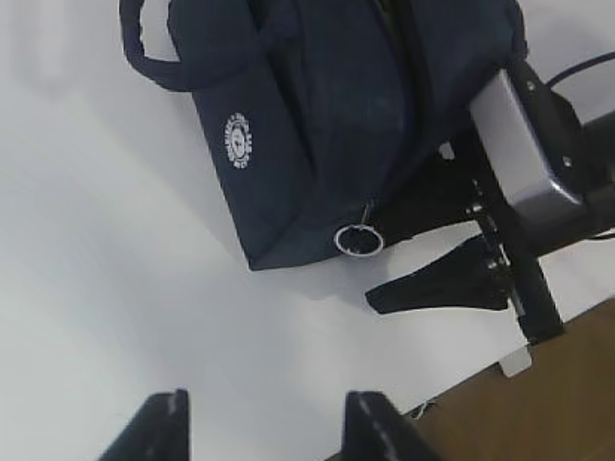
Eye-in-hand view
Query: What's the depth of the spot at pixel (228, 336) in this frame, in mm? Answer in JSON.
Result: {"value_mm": 489}
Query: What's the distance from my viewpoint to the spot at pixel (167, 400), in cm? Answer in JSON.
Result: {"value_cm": 11.1}
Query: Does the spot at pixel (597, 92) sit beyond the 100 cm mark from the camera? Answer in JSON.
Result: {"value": false}
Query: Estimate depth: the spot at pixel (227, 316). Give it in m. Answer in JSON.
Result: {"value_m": 0.494}
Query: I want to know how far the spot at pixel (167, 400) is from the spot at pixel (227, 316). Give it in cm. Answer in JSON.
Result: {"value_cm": 38.6}
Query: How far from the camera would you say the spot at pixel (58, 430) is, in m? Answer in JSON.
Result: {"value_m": 0.442}
